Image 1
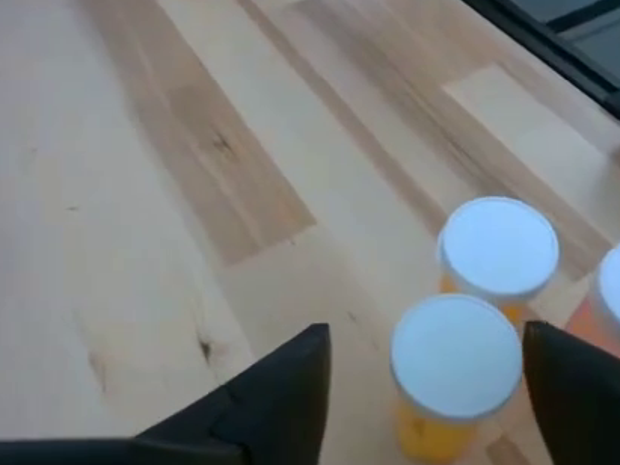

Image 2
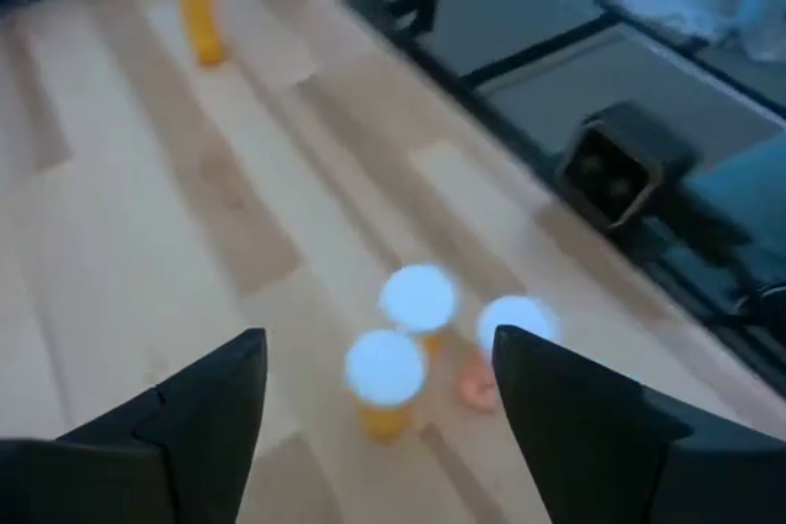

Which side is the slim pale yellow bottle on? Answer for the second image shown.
left
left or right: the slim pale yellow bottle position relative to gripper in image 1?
right
